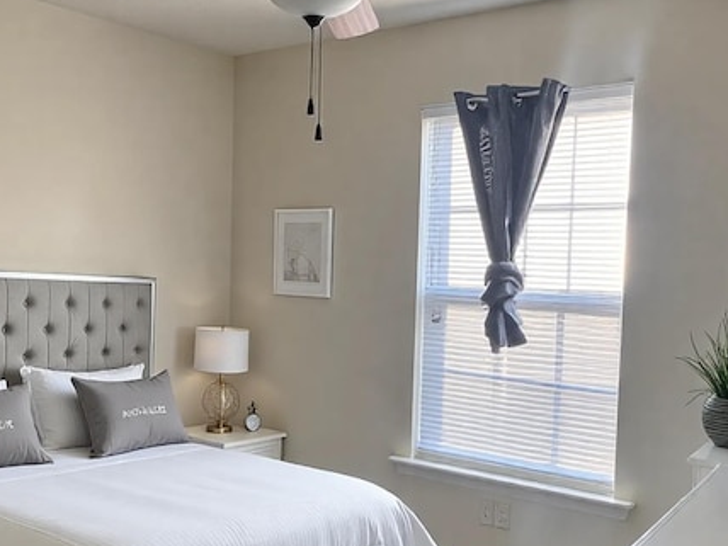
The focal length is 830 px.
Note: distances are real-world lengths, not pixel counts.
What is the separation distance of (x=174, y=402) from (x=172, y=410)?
63 mm

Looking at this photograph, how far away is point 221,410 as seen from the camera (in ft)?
14.6

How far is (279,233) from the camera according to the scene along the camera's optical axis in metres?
4.45

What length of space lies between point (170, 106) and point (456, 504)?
249cm

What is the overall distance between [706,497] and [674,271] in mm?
1559

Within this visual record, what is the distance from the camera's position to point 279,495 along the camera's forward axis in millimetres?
2886

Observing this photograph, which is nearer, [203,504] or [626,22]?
[203,504]

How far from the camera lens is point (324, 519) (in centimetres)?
277

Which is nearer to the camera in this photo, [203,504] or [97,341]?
[203,504]

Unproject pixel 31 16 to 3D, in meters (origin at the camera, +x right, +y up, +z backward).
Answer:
(-1.51, 1.16, -3.80)

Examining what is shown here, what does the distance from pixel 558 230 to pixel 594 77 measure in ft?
2.06

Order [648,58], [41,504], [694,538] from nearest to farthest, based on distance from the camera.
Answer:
[694,538] → [41,504] → [648,58]

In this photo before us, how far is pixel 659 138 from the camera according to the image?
332cm

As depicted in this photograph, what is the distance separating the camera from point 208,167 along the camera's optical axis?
4597 millimetres

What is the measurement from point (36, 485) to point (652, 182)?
8.44 feet

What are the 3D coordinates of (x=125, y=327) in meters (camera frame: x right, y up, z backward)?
(-1.20, -0.27, -4.14)

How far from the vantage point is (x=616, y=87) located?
341 centimetres

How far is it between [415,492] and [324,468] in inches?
22.1

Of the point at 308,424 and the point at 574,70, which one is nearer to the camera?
the point at 574,70

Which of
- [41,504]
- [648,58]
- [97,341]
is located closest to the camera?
[41,504]

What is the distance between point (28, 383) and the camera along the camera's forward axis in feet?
11.8

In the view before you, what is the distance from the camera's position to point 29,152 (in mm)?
3790

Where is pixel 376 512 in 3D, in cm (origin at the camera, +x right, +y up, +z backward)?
(5, -87, -299)
